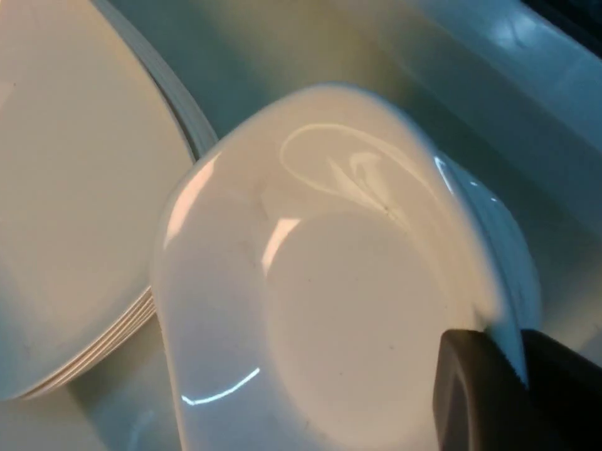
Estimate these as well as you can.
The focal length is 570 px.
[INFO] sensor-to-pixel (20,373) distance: 38.1 cm
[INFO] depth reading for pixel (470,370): 10.2 cm
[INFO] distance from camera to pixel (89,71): 37.3 cm
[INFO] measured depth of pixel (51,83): 38.7 cm
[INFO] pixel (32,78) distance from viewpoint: 39.3 cm
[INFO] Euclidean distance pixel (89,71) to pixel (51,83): 3.5 cm
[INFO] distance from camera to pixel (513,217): 30.9 cm
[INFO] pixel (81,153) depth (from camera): 37.8 cm
